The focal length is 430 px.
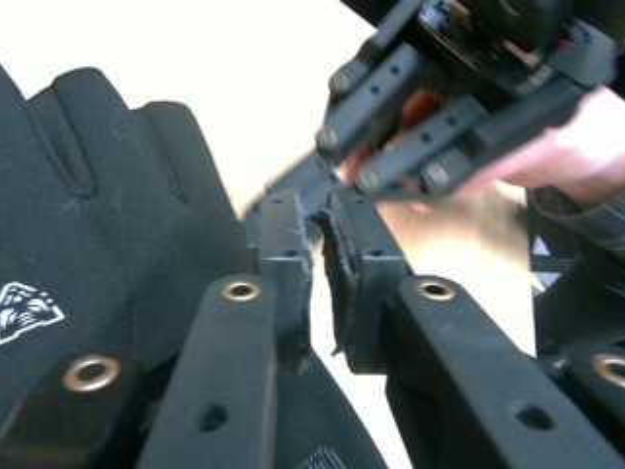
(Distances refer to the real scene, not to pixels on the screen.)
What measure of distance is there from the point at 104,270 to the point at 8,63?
0.344ft

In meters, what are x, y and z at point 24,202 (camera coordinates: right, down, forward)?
(-0.106, -0.012, 0.148)

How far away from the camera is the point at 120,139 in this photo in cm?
17.7

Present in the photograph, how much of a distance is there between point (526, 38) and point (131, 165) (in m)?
0.151

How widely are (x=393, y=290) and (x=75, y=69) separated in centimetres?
17.8

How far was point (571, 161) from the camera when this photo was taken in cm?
19.7

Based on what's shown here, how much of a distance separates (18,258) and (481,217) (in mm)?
257

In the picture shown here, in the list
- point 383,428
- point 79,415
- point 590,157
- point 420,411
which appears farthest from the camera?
point 590,157

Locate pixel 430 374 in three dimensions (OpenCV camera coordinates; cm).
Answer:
(1.7, 2.0, 6.3)

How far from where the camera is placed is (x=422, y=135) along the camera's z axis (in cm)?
14.7

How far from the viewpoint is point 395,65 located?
155 mm

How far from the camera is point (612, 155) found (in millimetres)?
204

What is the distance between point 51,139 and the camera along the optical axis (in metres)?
0.167

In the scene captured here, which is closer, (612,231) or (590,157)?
(590,157)

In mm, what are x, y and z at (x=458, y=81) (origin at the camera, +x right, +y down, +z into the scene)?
(51, -55, 154)

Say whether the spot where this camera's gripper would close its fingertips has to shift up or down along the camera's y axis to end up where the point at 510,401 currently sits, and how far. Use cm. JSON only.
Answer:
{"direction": "down", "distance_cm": 1.8}

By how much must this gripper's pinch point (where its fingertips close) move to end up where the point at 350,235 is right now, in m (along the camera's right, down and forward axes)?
(0.006, -0.002, -0.019)

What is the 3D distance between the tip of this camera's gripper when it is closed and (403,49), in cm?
8.7

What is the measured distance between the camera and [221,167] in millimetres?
202

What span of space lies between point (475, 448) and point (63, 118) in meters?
0.191

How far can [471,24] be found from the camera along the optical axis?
0.493 ft

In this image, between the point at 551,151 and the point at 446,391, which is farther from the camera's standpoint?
the point at 551,151

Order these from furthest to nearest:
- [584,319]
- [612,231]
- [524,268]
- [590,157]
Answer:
[584,319] → [524,268] → [612,231] → [590,157]

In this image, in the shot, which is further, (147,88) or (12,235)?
(147,88)

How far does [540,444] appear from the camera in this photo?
0.046m

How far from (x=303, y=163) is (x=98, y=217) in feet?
0.272

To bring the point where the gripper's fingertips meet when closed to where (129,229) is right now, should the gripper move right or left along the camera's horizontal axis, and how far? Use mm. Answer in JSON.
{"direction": "left", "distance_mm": 74}
